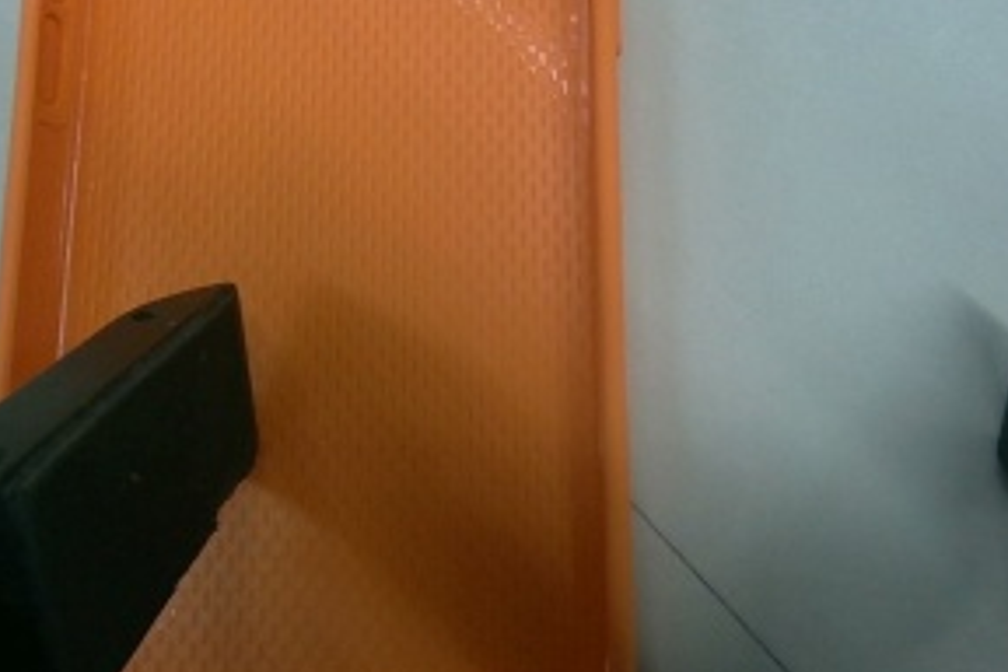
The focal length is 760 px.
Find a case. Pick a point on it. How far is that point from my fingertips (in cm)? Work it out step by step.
Where the fingertips would meet: pixel (615, 320), depth ≈ 11.2 cm
Case: pixel (337, 225), depth ≈ 10.1 cm
Ahead = object depth − fingertip depth = 10.1 − 11.2 = -1.1 cm
Right of the fingertips ≈ -3.8 cm
Down from the fingertips ≈ -1.3 cm
Straight-line distance = √(ahead² + right² + down²) = √((-1.1)² + (-3.8)² + (-1.3)²) = 4.2 cm
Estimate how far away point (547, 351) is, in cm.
9.7
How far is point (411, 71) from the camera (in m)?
0.104
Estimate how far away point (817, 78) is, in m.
0.104
